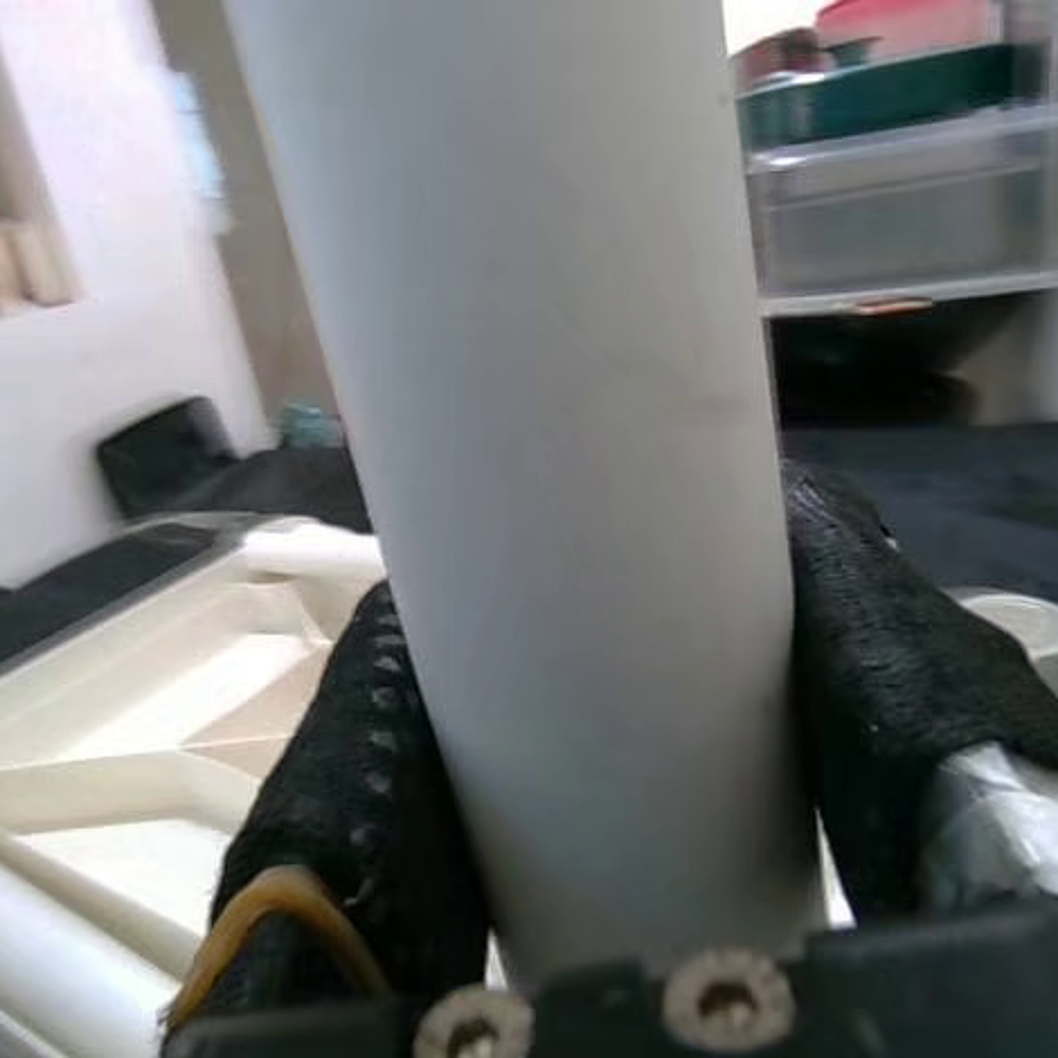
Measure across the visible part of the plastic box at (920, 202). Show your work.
True size ≈ 16.2 cm
Opposite edges: (911, 130), (932, 297)
Size in pixels = √((932 - 911)² + (297 - 130)²) = 168 px
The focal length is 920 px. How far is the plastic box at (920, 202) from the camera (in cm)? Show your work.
Depth = focal length · true size / size in pixels = 920 · 16.2 / 168 = 88.7 cm
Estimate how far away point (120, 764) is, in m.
0.36
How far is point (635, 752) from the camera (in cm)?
6.4
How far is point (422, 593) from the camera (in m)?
0.07
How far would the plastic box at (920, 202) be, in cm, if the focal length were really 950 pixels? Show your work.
Depth = focal length · true size / size in pixels = 950 · 16.2 / 168 = 91.6 cm
